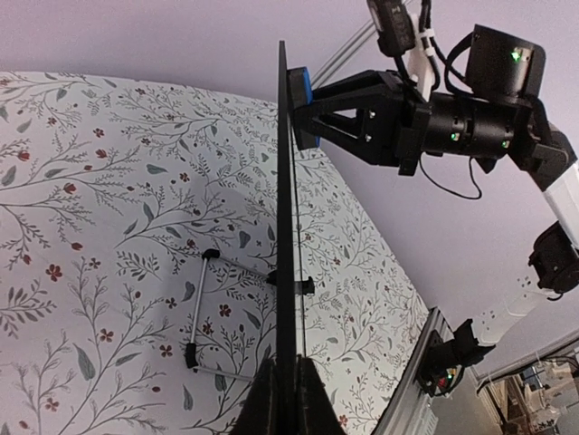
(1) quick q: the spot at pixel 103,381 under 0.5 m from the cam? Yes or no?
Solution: Yes
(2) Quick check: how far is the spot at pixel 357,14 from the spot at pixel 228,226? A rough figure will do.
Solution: Looks like 0.65 m.
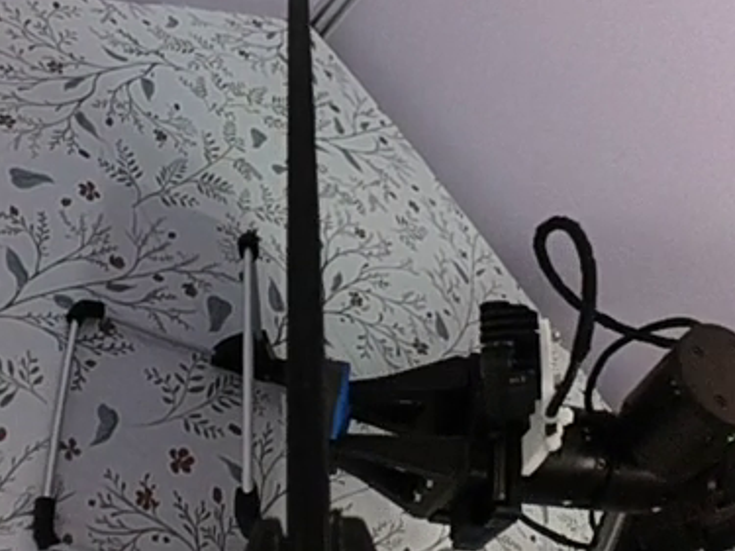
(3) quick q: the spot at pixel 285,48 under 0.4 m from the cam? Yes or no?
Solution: No
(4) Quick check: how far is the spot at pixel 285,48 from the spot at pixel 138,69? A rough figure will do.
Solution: Looks like 0.26 m.
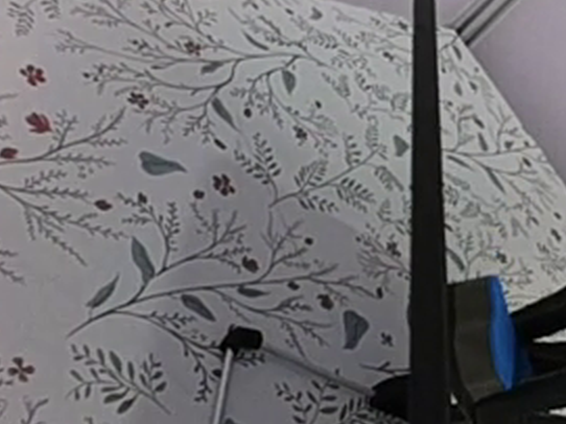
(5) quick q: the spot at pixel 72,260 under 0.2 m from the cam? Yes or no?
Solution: No
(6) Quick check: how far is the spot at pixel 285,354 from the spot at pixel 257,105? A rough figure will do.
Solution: Looks like 0.21 m.
